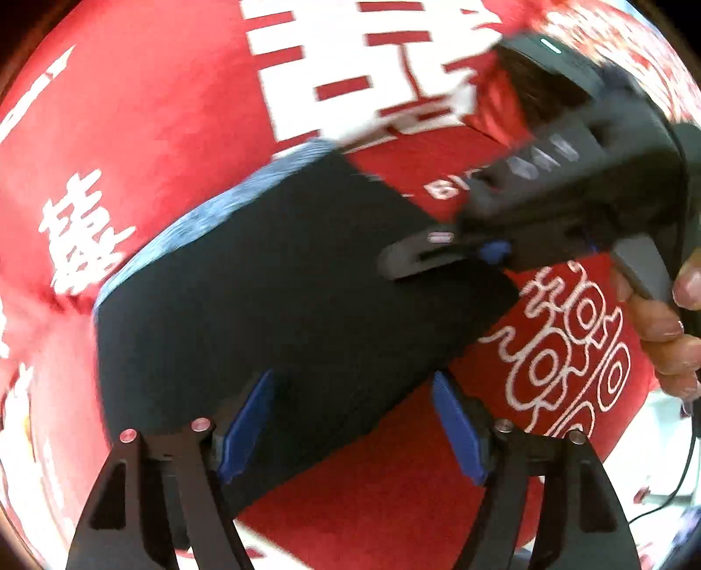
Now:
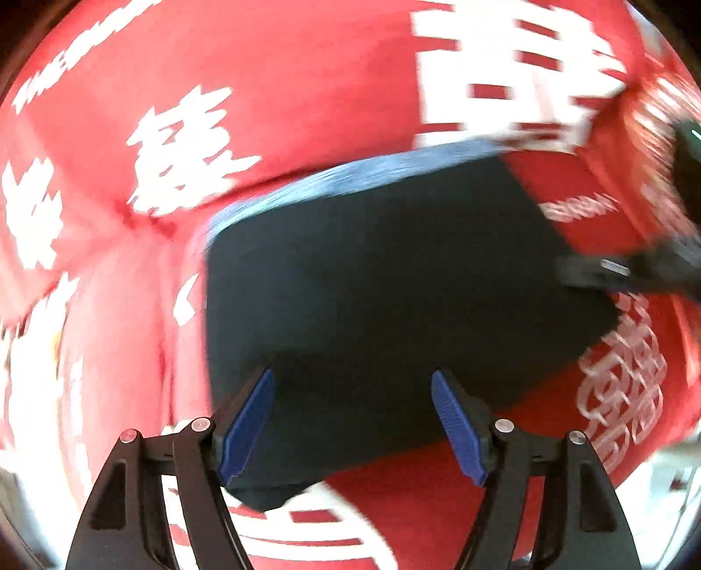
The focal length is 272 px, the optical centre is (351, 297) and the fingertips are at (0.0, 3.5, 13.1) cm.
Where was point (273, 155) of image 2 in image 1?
[144, 221]
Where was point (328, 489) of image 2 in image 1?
[244, 526]
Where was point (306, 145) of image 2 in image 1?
[169, 201]
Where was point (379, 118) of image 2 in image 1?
[230, 151]
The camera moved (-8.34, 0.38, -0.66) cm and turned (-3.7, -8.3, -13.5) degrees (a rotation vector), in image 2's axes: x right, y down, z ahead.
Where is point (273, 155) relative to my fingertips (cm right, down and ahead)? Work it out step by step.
Match in image 1: (144, 221)
Lens distortion: too large to triangulate
Depth by eye ≈ 26.9 cm
Right of the camera ≈ -8.9 cm
Down from the camera ≈ -16.1 cm
From the fingertips = (right, down, depth) - fingertips = (-8.9, -16.1, 26.9) - (0.0, 3.5, 13.1) = (-8.9, -19.6, 13.8) cm
Between the fingers? no
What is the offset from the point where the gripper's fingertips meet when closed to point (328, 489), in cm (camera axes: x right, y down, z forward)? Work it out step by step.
Match in image 1: (244, 526)
Lens distortion: too large to triangulate
Depth by eye ≈ 17.1 cm
Right of the camera ≈ -1.8 cm
Down from the camera ≈ 14.7 cm
From the fingertips = (right, down, depth) - fingertips = (-1.8, 14.7, 17.1) - (0.0, 3.5, 13.1) = (-1.8, 11.2, 4.0) cm
Between the fingers? no
